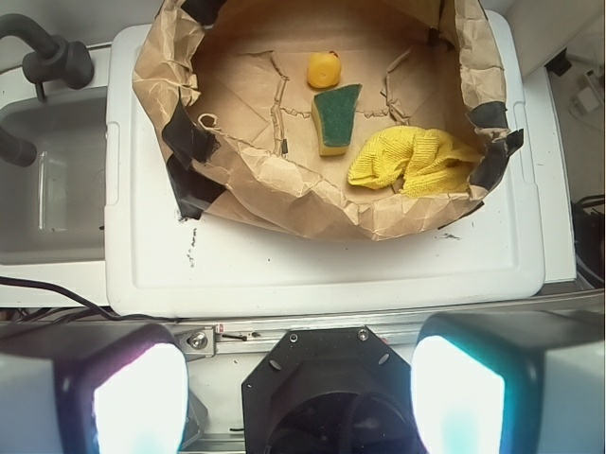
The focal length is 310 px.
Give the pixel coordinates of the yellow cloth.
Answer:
[412, 162]

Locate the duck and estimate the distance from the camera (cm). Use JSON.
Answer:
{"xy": [324, 69], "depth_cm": 29.2}

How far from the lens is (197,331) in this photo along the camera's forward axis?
30.0 cm

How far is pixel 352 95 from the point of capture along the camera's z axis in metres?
0.288

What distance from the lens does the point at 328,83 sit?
0.297 m

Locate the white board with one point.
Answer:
[283, 270]

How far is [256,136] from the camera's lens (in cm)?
30.3

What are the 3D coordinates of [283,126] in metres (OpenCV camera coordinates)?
(-0.004, -0.102, 0.300)

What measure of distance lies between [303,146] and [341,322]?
6.79 inches

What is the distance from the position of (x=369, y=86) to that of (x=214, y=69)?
0.512 ft

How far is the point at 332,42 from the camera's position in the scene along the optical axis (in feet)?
0.999

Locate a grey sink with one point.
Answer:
[51, 180]

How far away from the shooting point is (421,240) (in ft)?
0.991

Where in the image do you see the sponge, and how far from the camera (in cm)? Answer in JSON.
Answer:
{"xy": [336, 118], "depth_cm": 28.4}

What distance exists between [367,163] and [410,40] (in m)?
0.141

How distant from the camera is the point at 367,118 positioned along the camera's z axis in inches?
11.76

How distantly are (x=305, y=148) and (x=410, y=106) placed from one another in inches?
4.32

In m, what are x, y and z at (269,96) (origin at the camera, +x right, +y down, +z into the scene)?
(-0.018, -0.134, 0.307)

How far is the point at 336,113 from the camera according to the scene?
0.284 m

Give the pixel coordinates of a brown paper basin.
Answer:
(283, 194)
